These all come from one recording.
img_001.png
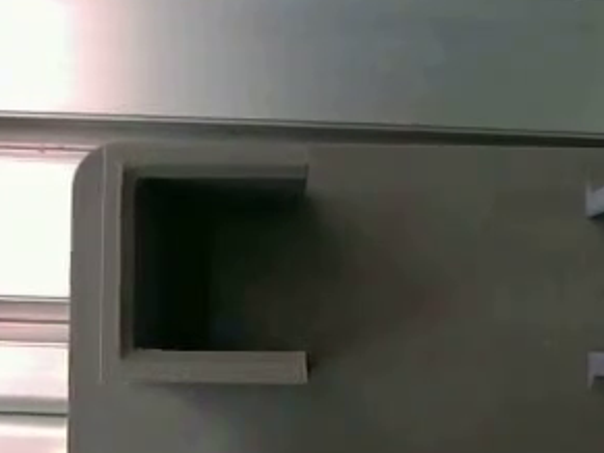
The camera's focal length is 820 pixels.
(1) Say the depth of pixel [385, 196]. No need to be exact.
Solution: 173mm
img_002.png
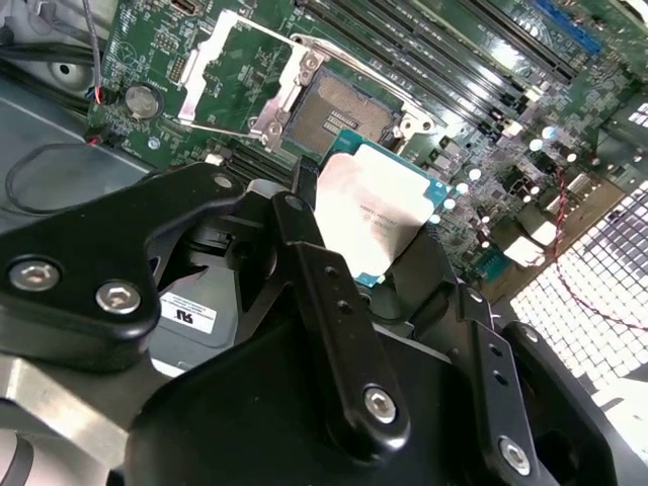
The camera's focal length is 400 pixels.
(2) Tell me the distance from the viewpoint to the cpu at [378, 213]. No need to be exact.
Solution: 146mm
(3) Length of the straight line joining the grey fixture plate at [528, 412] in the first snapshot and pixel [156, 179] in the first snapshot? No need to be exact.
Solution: 90mm
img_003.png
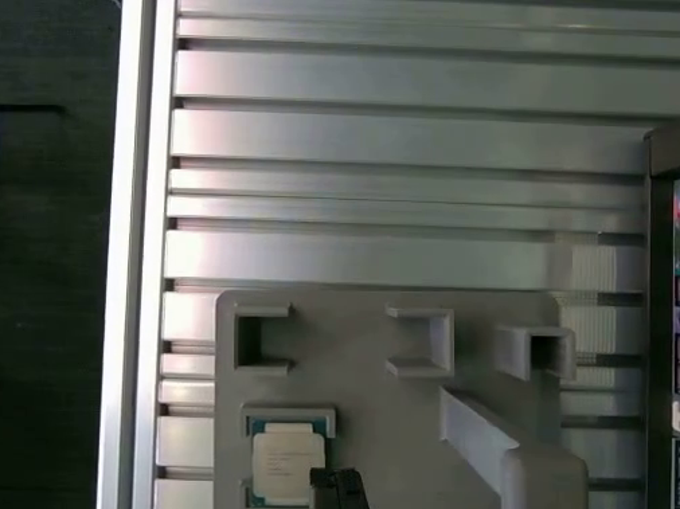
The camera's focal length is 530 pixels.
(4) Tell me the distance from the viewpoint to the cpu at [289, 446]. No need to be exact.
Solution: 313mm
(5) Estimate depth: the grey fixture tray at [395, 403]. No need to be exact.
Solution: 334mm
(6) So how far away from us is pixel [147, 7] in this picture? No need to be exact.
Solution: 349mm
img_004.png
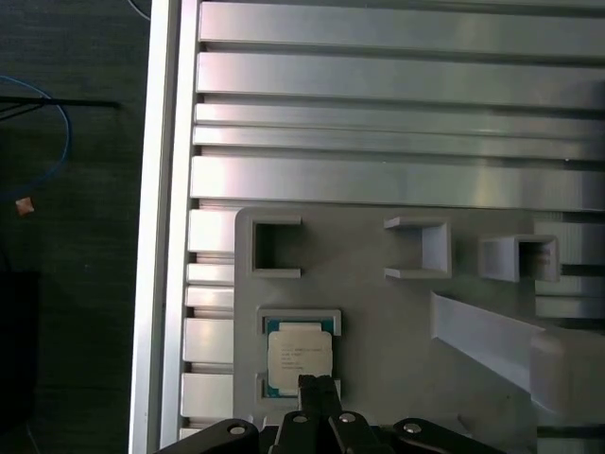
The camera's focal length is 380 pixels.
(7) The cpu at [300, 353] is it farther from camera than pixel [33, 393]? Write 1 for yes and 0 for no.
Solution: 0
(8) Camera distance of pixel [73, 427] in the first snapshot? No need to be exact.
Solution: 164mm
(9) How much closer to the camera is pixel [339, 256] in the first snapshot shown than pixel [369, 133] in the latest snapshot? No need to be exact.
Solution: 108mm
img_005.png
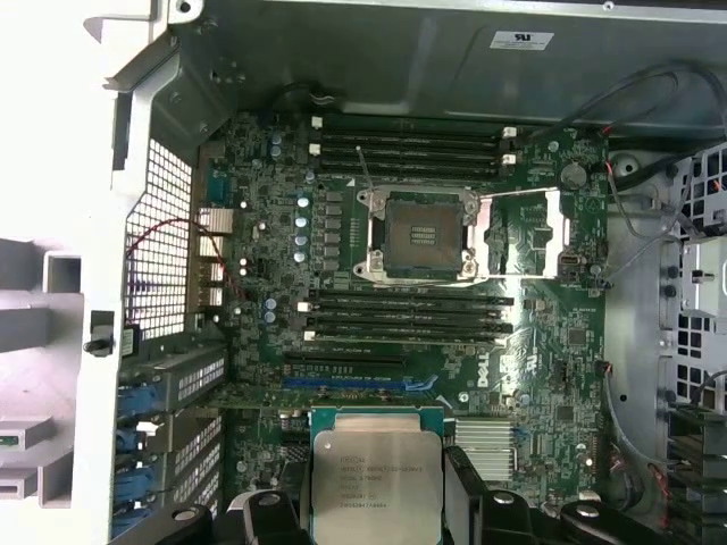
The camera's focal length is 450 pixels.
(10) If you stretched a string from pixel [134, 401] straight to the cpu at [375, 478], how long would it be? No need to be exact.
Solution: 135mm
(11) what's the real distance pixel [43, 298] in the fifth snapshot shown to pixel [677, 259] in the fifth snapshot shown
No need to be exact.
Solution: 504mm
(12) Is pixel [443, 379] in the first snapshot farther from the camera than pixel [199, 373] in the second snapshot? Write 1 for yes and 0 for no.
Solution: 1
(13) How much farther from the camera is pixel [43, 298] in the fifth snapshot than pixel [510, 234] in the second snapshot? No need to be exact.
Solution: 74mm
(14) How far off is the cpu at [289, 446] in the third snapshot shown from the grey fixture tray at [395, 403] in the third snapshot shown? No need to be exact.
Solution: 71mm
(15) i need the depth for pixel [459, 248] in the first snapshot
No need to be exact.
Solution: 172mm
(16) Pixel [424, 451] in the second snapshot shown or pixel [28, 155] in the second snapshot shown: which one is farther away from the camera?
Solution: pixel [28, 155] in the second snapshot shown
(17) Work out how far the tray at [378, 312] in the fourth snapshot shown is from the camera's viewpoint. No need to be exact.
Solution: 267mm
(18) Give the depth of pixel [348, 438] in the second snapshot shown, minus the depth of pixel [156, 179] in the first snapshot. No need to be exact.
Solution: -78mm
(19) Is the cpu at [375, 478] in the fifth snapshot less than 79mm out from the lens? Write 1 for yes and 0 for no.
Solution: 0
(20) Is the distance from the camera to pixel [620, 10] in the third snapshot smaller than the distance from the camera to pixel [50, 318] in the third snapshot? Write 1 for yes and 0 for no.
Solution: 1
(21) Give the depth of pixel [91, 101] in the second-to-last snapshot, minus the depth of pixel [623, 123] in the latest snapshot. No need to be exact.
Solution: 772mm
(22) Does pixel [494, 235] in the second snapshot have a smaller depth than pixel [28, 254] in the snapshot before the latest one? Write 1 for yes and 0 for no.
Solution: 1
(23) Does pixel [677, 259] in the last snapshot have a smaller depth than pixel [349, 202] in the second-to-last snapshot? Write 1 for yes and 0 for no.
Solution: 0
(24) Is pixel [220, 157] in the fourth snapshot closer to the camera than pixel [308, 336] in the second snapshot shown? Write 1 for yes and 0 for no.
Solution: 0
